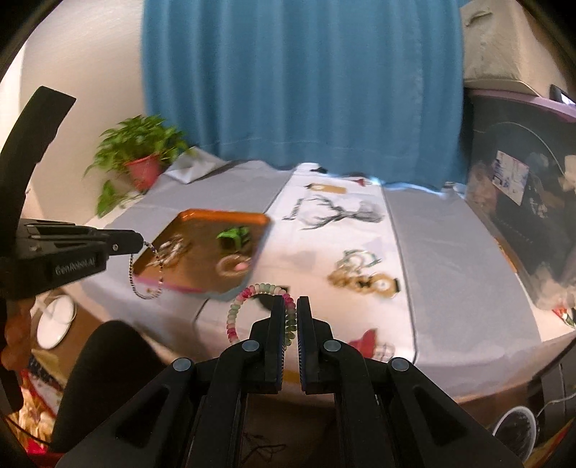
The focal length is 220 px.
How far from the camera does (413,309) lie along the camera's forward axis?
0.992ft

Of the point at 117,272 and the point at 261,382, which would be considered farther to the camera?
the point at 117,272

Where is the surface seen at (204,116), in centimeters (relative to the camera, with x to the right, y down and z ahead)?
(-32.8, -49.3, 71.7)

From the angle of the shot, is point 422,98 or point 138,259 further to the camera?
point 422,98

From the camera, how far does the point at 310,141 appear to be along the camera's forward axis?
0.760 meters

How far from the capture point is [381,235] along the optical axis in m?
0.468

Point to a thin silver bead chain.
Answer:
(144, 273)

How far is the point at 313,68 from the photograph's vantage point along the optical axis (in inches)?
22.96

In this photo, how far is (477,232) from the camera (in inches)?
18.48

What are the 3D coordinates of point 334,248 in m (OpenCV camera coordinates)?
(0.091, 0.009, 0.434)

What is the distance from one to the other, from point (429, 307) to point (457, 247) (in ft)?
0.776

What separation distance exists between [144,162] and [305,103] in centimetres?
60.7

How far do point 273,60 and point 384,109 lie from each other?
402 mm

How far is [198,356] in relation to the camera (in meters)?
0.346

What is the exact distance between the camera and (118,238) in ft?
0.481

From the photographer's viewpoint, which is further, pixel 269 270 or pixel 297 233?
pixel 297 233

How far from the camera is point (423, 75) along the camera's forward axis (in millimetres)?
445

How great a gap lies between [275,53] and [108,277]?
2.650ft
